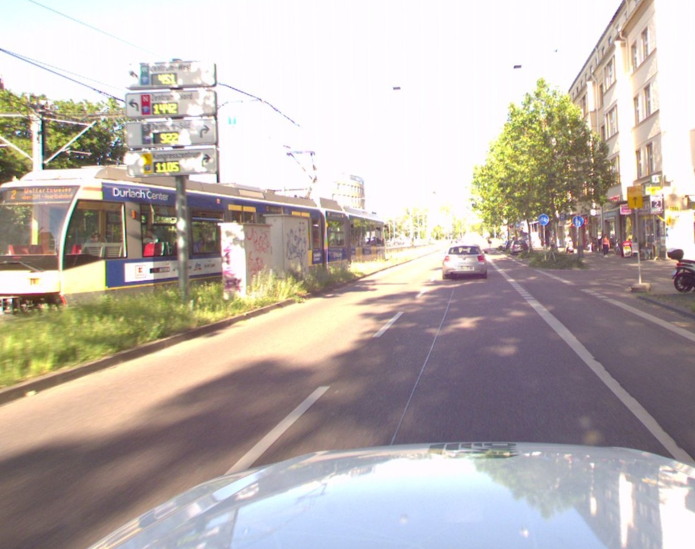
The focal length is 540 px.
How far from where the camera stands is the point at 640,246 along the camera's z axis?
31403mm

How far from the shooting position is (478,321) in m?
9.73

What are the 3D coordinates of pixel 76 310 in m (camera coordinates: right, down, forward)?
(-4.30, 0.55, 10.24)

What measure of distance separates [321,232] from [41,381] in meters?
17.5

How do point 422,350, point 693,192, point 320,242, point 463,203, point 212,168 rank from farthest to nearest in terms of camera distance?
point 463,203 → point 693,192 → point 320,242 → point 212,168 → point 422,350

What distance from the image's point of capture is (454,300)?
44.5 feet

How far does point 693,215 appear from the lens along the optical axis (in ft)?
86.1

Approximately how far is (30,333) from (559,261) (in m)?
25.3

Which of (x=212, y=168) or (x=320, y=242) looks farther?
(x=320, y=242)

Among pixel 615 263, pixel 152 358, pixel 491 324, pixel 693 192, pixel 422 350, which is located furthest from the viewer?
pixel 615 263

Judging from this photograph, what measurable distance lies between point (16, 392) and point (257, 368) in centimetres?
226

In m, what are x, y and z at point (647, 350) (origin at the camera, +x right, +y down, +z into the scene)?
(3.94, 1.01, 6.52)

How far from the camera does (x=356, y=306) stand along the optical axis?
13068 millimetres

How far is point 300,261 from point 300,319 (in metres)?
5.56

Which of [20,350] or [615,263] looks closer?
[20,350]

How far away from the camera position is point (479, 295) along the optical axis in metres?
14.6

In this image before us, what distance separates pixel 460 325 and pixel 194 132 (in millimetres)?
6542

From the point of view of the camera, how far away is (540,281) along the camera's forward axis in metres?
18.5

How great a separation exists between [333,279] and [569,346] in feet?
40.6

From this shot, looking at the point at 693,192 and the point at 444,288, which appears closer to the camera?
the point at 444,288

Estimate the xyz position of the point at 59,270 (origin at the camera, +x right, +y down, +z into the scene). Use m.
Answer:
(-5.51, -0.14, 12.33)

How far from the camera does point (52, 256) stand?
39.8 ft

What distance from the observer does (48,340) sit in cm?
768
